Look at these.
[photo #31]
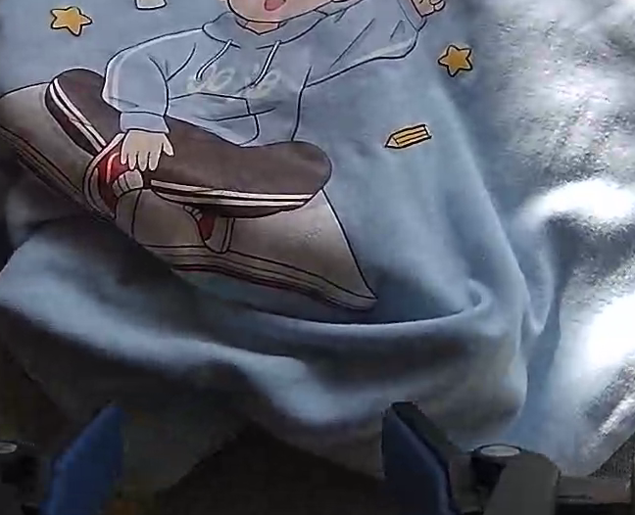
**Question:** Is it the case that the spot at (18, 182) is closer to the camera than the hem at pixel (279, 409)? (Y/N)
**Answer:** N

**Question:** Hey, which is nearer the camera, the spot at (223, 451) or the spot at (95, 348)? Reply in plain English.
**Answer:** Looks like the spot at (95, 348).

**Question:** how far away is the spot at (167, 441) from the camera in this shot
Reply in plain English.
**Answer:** It's about 204 mm away.

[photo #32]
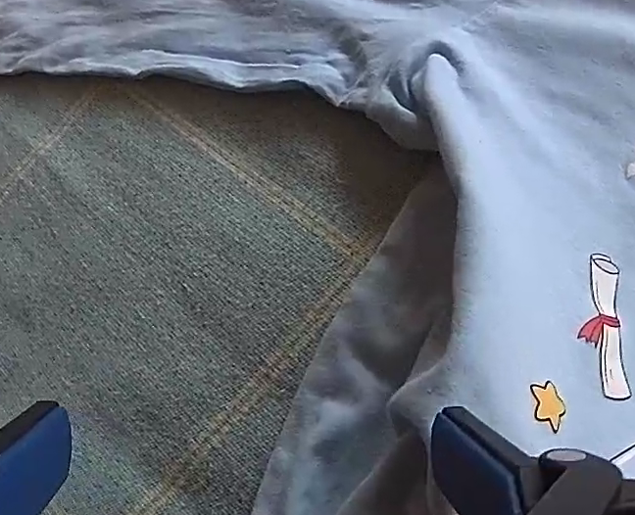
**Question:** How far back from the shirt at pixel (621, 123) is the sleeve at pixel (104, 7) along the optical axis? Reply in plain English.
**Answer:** 93 mm.

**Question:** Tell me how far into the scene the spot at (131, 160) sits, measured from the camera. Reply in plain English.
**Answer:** The spot at (131, 160) sits about 306 mm away.

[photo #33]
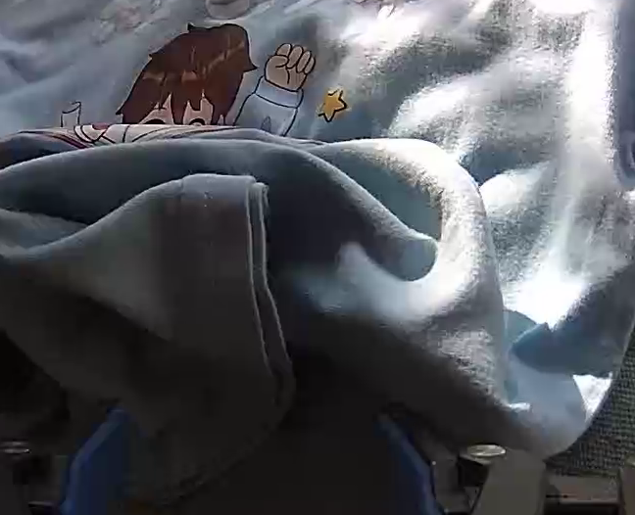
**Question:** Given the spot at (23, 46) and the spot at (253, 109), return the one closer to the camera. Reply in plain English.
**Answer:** It's the spot at (253, 109).

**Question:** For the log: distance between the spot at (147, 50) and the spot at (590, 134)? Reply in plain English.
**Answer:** I get 182 mm.

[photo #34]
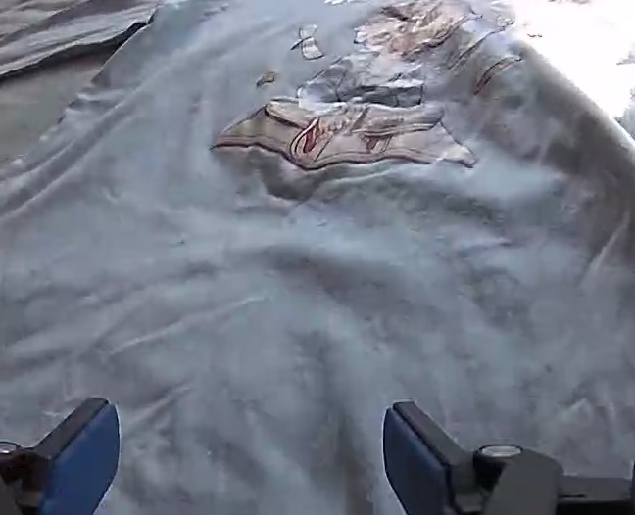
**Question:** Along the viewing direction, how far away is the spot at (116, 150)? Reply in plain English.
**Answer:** Its depth is about 288 mm.

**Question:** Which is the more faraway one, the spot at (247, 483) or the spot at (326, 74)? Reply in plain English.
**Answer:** The spot at (326, 74) is more distant.

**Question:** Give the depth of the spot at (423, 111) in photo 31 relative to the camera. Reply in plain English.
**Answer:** That's 207 mm.

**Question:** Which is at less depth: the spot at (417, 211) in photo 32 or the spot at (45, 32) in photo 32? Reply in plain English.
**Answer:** The spot at (417, 211) in photo 32 sits closer.

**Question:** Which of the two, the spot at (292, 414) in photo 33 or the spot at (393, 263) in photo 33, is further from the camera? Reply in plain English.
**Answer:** The more distant is the spot at (292, 414) in photo 33.

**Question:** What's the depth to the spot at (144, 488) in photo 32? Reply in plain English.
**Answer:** About 253 mm from the camera.

